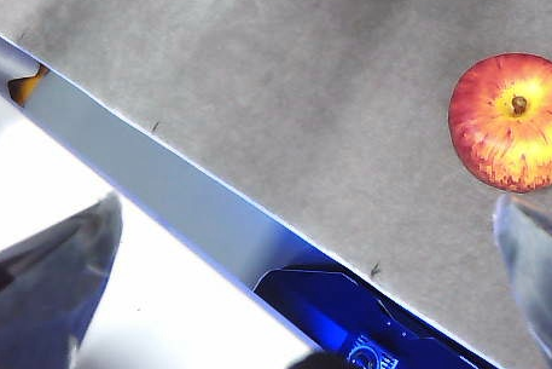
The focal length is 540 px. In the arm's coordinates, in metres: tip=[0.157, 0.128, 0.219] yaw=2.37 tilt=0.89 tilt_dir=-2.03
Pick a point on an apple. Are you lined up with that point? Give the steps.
Apple: at (516, 110)
Where the gripper would land if lowered vertically: (440, 310)
Gap right in the picture ≈ 0.056 m
Gap up in the picture ≈ 0.088 m
Picture right, in the arm's axes = (cos(yaw), sin(yaw)) = (cos(2.37), sin(2.37)) = (-0.717, 0.697)
Picture up, in the arm's axes = (-sin(yaw), cos(yaw)) = (-0.697, -0.717)
Move = gap right × picture right + gap up × picture up = 0.056 × (-0.717, 0.697) + 0.088 × (-0.697, -0.717) = (-0.101, -0.024) m
New position = tip + move = (0.157, 0.128) + (-0.101, -0.024) = (0.056, 0.104) m
Length of the move = √((-0.101)² + (-0.024)²) = 0.104 m
Lined up (within 0.02 m)? 0.104 ≥ 0.02, so no
